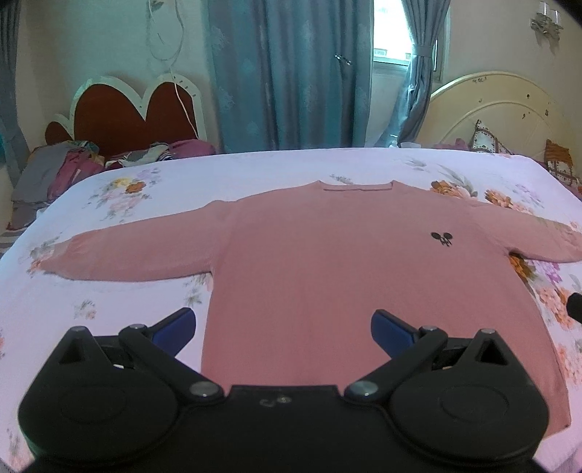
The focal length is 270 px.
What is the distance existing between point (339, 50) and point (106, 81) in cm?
140.4

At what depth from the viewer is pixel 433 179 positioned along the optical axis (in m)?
0.583

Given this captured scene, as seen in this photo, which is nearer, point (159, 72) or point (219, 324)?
point (219, 324)

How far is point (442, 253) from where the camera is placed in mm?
396

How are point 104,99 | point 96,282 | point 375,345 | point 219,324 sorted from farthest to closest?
point 104,99 > point 96,282 > point 219,324 > point 375,345

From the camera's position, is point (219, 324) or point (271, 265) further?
point (271, 265)

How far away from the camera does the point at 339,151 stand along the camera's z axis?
0.698 meters

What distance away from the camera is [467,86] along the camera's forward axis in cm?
114.4

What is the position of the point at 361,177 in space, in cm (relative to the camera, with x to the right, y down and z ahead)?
(17.4, -16.0, 59.0)

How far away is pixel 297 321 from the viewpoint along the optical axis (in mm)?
322

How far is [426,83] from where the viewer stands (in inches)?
45.10

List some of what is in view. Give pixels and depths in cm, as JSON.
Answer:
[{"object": "pink sweater", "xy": [309, 276], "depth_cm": 37.6}]

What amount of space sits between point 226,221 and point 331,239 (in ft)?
0.626

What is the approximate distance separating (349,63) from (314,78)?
0.202 m

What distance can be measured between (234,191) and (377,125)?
124.0cm

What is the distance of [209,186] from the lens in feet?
1.937

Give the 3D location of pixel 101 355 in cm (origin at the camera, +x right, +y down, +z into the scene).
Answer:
(-5.7, 3.4, 6.6)

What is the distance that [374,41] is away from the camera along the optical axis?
1105mm
